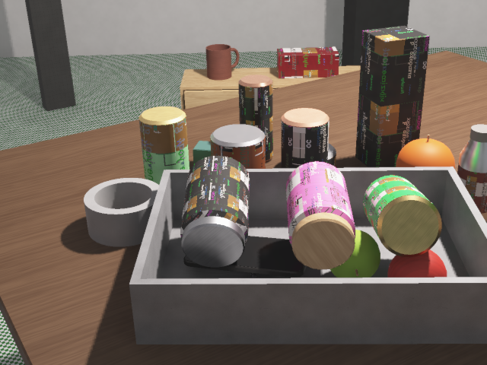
The distance of pixel x=415, y=229 from the box at x=389, y=93 is about 34.3 centimetres.
The estimated depth of the can at x=402, y=216 from the camera is 68.6 centimetres.
In this image, the depth of pixel x=415, y=229 is roughly 68.8 centimetres.
Straight-line distance, the can at x=402, y=216 to the jar at x=319, y=216: 8.4 centimetres.
